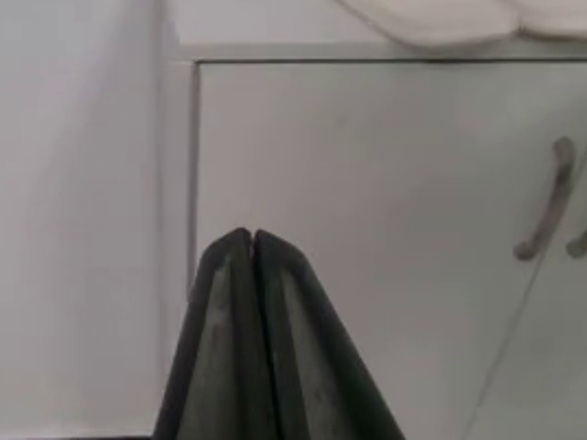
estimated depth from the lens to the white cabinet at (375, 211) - 0.36 meters
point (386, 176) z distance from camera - 0.35 meters
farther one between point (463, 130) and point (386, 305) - point (386, 305)
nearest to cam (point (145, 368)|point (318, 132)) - point (318, 132)
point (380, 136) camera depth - 0.33 meters
